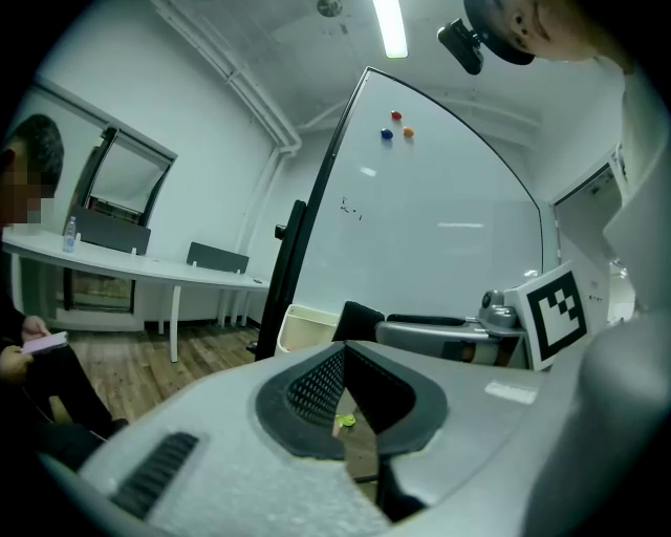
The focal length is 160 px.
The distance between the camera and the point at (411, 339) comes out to 121mm.
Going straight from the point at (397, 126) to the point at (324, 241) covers 350mm.
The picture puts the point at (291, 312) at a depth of 239mm.
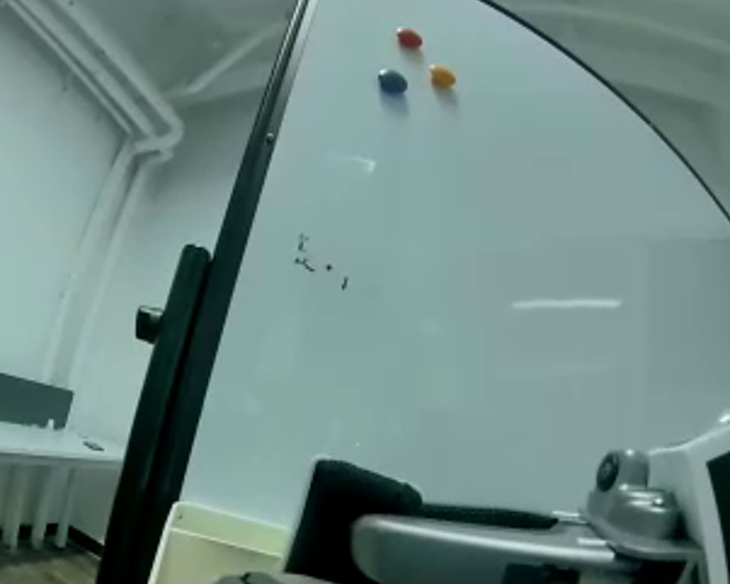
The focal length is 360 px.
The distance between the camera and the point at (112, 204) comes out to 2077mm.
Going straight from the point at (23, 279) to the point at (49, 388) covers 658mm.
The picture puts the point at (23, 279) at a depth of 1456mm.
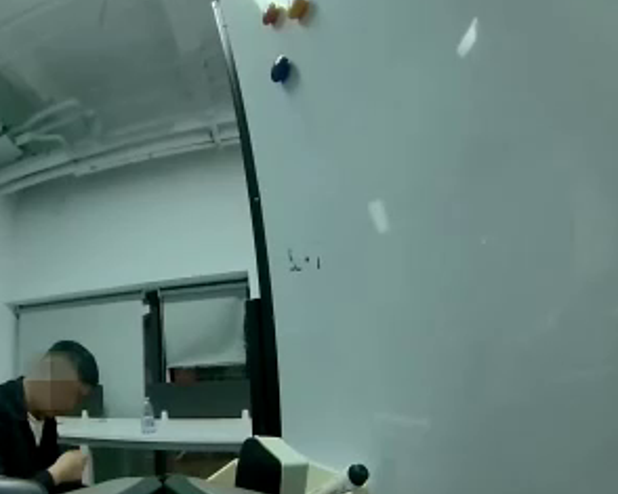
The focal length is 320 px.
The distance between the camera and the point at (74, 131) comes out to 2163mm.
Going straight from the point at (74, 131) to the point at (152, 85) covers 746mm.
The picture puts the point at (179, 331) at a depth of 2233mm.
